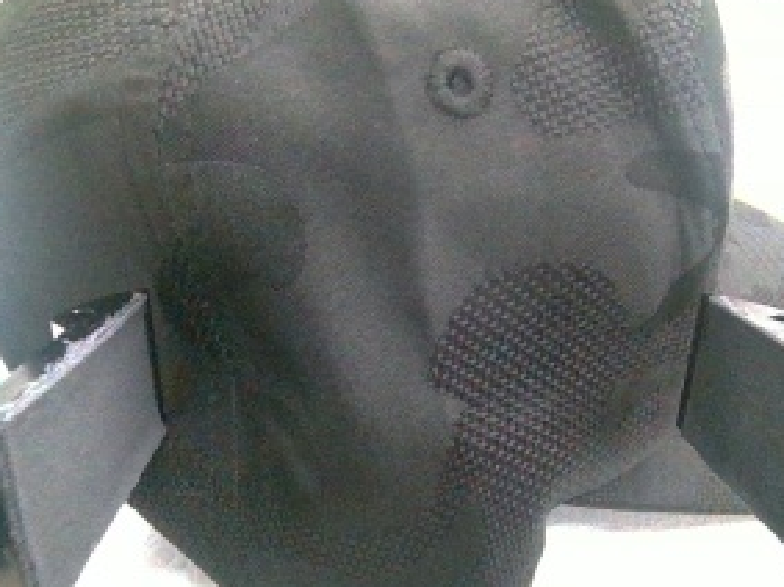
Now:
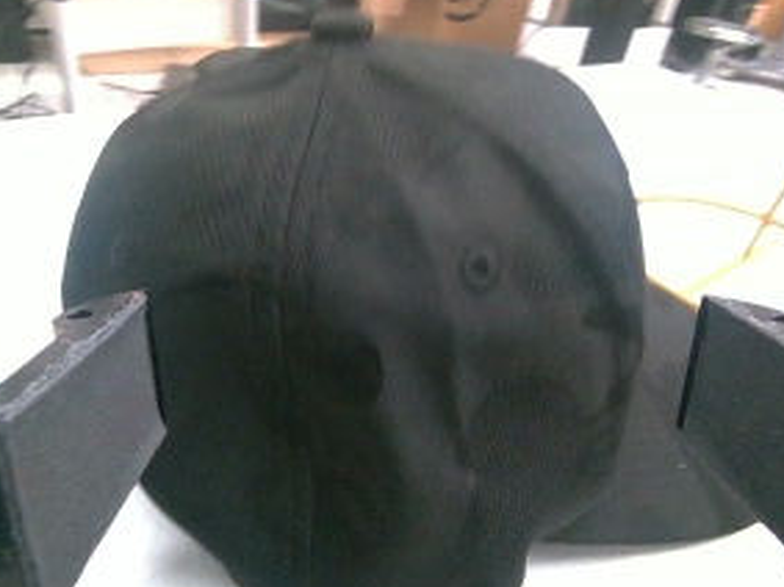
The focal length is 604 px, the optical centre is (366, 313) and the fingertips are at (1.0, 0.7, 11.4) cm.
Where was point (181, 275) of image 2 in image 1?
[38, 110]
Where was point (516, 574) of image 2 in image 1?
[529, 546]
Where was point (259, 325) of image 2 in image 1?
[132, 171]
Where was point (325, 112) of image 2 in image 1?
out of view
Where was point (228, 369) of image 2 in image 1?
[105, 241]
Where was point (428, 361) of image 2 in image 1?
[376, 222]
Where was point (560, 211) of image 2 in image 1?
out of view
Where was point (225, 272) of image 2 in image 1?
[87, 98]
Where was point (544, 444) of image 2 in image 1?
[567, 362]
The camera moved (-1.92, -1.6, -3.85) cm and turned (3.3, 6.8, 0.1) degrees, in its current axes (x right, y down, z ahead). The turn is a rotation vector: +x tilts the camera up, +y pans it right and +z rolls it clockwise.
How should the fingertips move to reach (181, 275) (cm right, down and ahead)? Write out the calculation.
In image 1: (38, 110)
Lens distortion: small
Corrected for the turn = (38, 110) rotated by (-3.3, -6.8, -0.1) degrees = (-55, 135)
Shift in x = -55 - 181 = -236 px
Pixels from centre = -55 - 366 = -421 px
Depth = (focal length * move right - pixels from centre * move ahead) / shift = (604 * (-1.92) - (-421) * (-3.85)) / (-236) = (-1159.68 - 1620.85) / (-236) = -2780.53 / (-236) = 11.8 cm
Right of the camera = (x - centre x) * depth / focal length = (181 - 366) * 11.8 / 604 = -3.6 cm
Down from the camera = (y - centre y) * depth / focal length = (275 - 313) * 11.8 / 604 = -0.7 cm
Offset = (right, down, depth) - fingertips = (-3.6, -0.7, 11.8) - (1.0, 0.7, 11.4) = (-4.6, -1.4, 0.4) cm
Is that point where the fingertips would close? maybe
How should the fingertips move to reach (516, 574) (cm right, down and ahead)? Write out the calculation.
In image 1: (529, 546)
Lens distortion: small
Corrected for the turn = (529, 546) rotated by (-3.3, -6.8, -0.1) degrees = (458, 580)
Shift in x = 458 - 516 = -58 px
Pixels from centre = 458 - 366 = 92 px
Depth = (focal length * move right - pixels from centre * move ahead) / shift = (604 * (-1.92) - 92 * (-3.85)) / (-58) = (-1159.68 - (-354.2)) / (-58) = -805.48 / (-58) = 13.9 cm
Right of the camera = (x - centre x) * depth / focal length = (516 - 366) * 13.9 / 604 = 3.5 cm
Down from the camera = (y - centre y) * depth / focal length = (574 - 313) * 13.9 / 604 = 6.0 cm
Offset = (right, down, depth) - fingertips = (3.5, 6.0, 13.9) - (1.0, 0.7, 11.4) = (2.5, 5.3, 2.5) cm
Is that point where the fingertips would close? no
